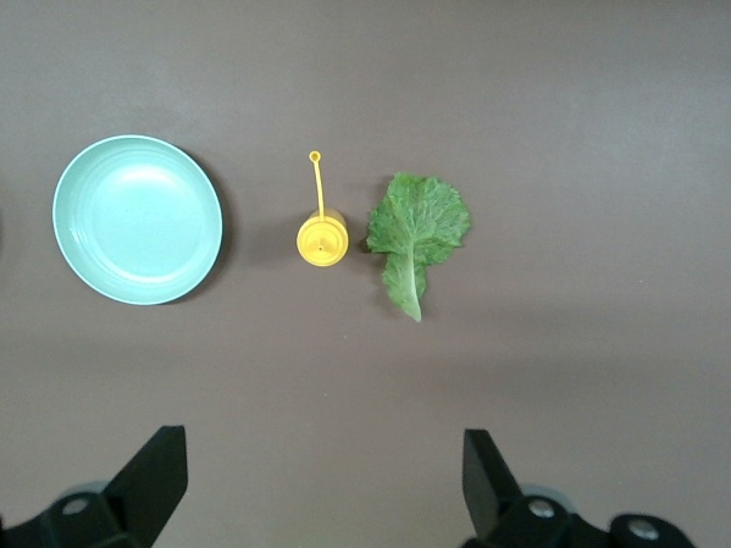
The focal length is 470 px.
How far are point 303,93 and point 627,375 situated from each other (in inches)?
21.51

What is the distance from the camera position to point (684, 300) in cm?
60.4

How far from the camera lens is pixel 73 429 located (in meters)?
0.622

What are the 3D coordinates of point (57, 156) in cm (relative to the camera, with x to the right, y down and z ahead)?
(-37.0, -14.1, 55.8)

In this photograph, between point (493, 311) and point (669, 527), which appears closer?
point (669, 527)

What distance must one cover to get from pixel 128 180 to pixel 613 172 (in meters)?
0.586

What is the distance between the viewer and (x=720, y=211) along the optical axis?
0.583m

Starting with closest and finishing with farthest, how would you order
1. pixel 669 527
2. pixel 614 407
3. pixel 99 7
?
1. pixel 669 527
2. pixel 99 7
3. pixel 614 407

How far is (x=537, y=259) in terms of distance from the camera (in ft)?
1.940

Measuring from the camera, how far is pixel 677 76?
55.3 cm

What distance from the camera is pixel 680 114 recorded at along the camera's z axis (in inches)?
22.09

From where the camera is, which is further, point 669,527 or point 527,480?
point 527,480

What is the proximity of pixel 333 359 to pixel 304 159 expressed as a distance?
25.4 centimetres

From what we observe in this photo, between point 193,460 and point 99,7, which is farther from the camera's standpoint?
point 193,460

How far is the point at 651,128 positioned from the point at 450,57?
0.256 metres

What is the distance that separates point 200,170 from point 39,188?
0.688ft

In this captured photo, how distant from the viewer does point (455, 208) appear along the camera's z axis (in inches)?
22.51

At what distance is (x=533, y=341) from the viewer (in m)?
0.611

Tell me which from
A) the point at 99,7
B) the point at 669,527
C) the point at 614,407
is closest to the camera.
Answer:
the point at 669,527

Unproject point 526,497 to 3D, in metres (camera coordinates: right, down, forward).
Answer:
(0.039, 0.053, 0.113)

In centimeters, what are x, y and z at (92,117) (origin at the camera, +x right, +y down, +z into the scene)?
(-32.4, -18.5, 55.0)

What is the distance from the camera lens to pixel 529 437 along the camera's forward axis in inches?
25.00

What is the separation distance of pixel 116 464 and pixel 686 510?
78.5 cm
